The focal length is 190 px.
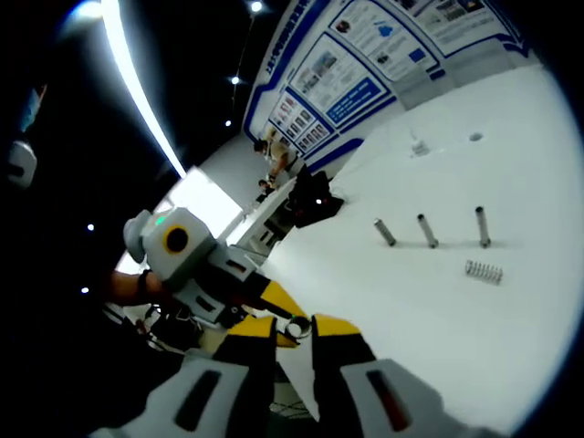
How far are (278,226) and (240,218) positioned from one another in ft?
5.50

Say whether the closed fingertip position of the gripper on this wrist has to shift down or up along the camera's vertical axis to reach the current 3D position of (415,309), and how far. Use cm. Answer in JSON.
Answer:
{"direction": "down", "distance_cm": 4.0}

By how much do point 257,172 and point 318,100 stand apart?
8.662 ft

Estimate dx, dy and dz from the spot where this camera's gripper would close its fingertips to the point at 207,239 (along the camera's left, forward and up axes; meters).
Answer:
(0.094, 0.056, 0.048)

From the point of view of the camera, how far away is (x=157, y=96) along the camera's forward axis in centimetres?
177.4

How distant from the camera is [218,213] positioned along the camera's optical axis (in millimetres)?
4218

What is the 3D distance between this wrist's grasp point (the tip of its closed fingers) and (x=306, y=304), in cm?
25.9

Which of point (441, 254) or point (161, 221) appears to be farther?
point (441, 254)

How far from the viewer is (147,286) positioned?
0.21 metres

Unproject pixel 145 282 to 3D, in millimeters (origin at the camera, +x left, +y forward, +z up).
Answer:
(225, 214, -85)

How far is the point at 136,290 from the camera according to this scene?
0.714 ft

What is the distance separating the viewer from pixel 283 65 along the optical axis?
2.06 m

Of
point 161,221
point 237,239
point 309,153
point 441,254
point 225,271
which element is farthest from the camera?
point 309,153

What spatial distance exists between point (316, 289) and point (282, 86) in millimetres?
3163

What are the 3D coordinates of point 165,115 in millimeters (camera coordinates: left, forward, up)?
(2215, 2305, 1892)

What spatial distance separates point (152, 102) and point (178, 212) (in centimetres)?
319.5

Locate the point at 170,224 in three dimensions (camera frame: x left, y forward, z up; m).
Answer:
(0.109, 0.142, 0.002)

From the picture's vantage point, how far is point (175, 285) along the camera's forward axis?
6.16 inches

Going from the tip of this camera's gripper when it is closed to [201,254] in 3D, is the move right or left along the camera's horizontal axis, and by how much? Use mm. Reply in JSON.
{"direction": "left", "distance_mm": 101}

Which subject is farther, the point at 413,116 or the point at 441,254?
the point at 413,116

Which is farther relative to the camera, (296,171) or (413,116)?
(296,171)

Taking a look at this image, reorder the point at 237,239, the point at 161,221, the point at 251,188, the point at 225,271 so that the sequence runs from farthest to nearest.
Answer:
1. the point at 251,188
2. the point at 237,239
3. the point at 225,271
4. the point at 161,221

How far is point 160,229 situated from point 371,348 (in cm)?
26.5

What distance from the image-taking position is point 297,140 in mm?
3511

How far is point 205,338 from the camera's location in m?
2.68

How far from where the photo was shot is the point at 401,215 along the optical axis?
33.2 cm

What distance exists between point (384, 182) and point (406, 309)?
38.0 centimetres
